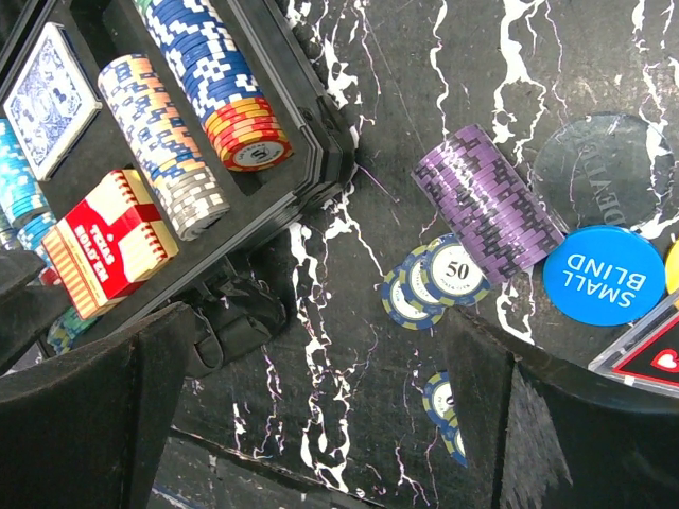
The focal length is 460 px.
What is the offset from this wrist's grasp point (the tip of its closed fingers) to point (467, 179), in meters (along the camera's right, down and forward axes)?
(0.065, -0.052, 0.056)

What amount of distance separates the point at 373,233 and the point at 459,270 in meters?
0.06

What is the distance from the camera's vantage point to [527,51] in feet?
0.72

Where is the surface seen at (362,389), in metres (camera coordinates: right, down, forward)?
(0.015, 0.089, 0.301)

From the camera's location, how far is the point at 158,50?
260 mm

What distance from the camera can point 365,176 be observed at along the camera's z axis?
0.27 metres

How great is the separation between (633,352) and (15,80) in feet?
1.41

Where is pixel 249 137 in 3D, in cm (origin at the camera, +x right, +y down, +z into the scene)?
(-4.4, -5.8, 22.7)

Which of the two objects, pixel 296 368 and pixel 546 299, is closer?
pixel 546 299

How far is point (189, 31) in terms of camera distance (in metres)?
0.23

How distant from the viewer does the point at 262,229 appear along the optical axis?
257mm

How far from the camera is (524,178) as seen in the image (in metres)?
0.23

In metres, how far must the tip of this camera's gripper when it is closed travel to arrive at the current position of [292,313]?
0.17

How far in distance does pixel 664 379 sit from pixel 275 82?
0.753 ft

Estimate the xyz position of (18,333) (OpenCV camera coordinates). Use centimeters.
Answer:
(-21.5, 5.3, 30.4)

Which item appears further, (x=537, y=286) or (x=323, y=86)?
(x=323, y=86)

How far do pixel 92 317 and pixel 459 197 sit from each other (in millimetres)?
270

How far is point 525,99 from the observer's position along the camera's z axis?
0.731ft

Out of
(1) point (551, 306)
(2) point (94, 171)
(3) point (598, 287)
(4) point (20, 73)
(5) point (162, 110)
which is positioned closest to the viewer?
(3) point (598, 287)

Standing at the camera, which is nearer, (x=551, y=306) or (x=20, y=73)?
(x=551, y=306)

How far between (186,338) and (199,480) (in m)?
0.33

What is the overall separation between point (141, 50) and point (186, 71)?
8.9 centimetres

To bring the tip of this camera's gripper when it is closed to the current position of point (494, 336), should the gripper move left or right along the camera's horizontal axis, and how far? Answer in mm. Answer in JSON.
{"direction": "right", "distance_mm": 45}

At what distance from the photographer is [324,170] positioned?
9.03 inches

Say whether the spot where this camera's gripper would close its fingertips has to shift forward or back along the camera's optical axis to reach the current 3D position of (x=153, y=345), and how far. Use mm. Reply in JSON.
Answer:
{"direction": "back", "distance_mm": 32}

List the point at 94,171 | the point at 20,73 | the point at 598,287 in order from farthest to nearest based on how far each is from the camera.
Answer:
the point at 20,73, the point at 94,171, the point at 598,287

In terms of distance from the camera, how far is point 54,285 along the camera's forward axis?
0.33 m
